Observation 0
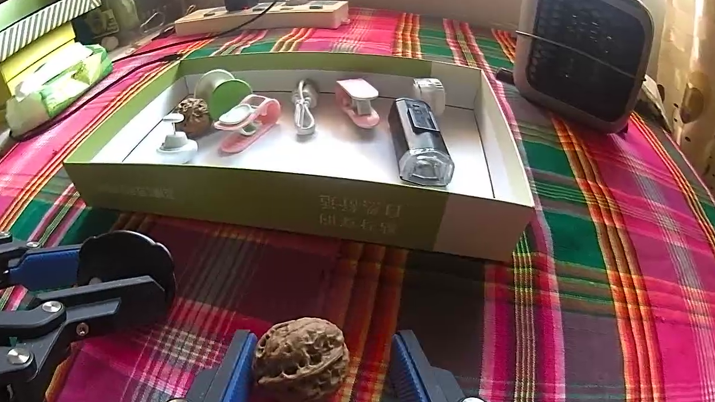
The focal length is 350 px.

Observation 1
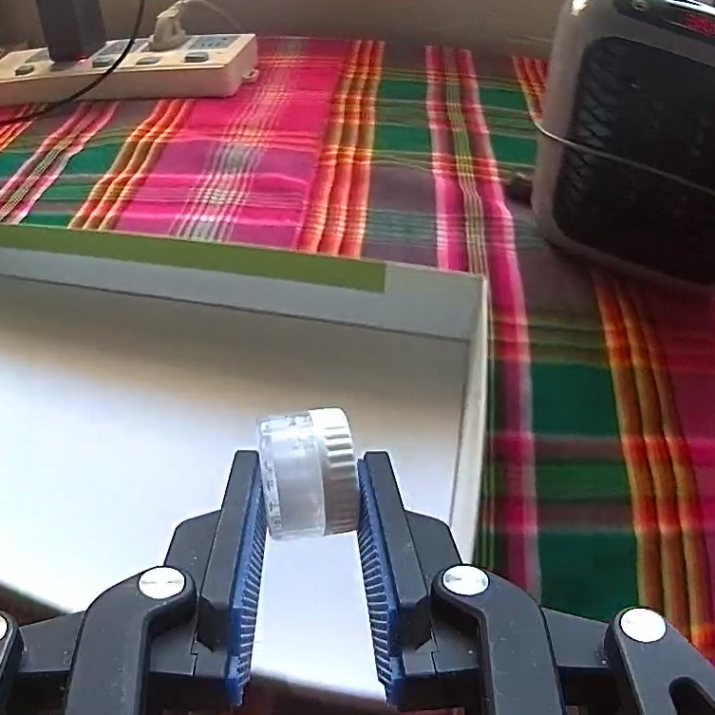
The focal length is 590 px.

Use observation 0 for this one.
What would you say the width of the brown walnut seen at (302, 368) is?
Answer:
The brown walnut seen at (302, 368) measures 2.9 cm across.
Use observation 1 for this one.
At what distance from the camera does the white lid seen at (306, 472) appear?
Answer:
In camera coordinates, the white lid seen at (306, 472) has a depth of 10.8 cm.
